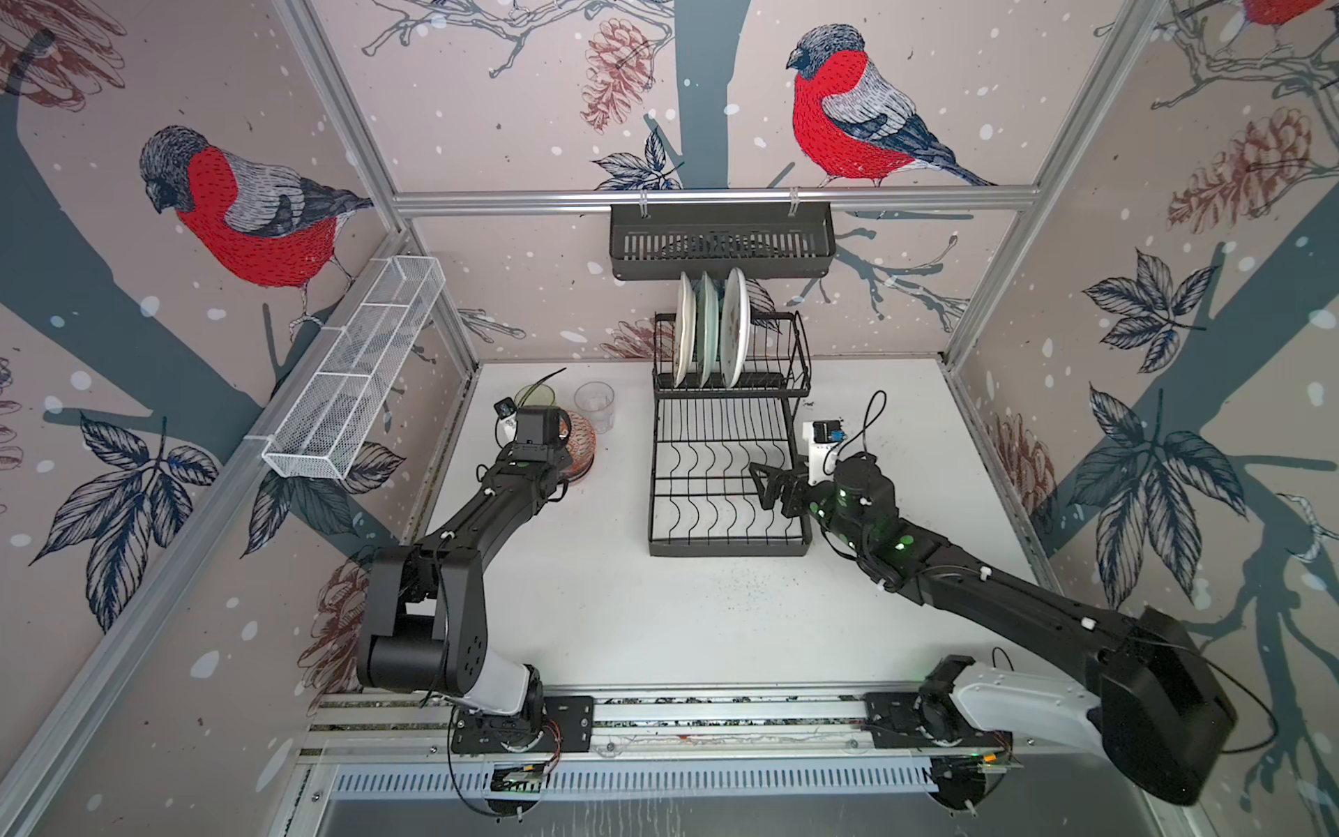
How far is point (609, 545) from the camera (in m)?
0.922
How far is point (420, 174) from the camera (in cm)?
93.2
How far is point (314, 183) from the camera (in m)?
0.780
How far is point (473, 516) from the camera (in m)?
0.545
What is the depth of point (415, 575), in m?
0.482
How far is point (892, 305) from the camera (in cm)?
116.2
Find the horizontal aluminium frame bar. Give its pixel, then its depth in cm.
(404, 201), 94.4 cm
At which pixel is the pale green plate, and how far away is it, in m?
(707, 312), 0.780 m
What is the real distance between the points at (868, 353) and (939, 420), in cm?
24.6
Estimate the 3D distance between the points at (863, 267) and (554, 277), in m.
0.668
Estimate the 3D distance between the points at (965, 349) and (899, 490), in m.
0.446
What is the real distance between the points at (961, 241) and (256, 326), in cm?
122.2
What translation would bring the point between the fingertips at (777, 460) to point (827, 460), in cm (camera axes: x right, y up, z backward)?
4.4, 1.4, 13.2
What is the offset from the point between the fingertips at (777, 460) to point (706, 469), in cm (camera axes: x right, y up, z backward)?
-10.7, -4.1, -19.1
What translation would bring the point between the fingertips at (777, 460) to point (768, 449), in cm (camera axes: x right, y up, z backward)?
2.2, -0.4, -22.2
